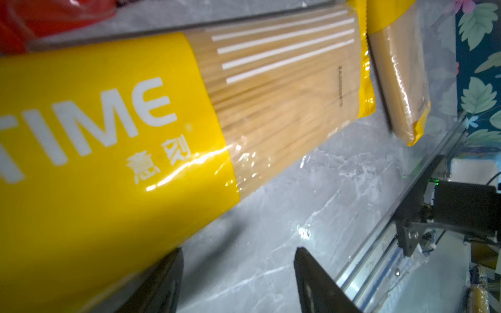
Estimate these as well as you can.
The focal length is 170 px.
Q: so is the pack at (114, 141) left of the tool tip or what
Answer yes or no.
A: yes
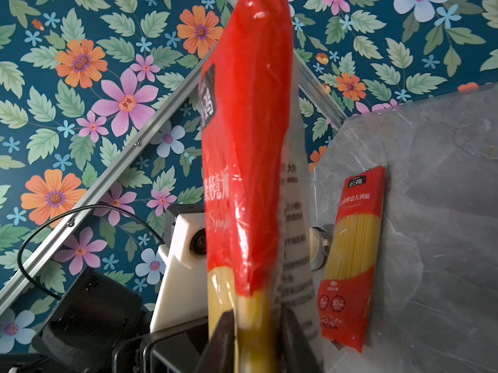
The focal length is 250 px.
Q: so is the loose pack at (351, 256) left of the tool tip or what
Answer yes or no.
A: no
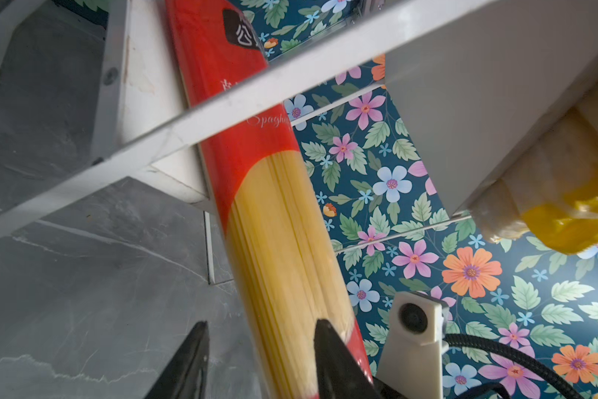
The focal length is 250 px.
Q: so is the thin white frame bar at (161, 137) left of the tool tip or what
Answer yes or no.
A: yes
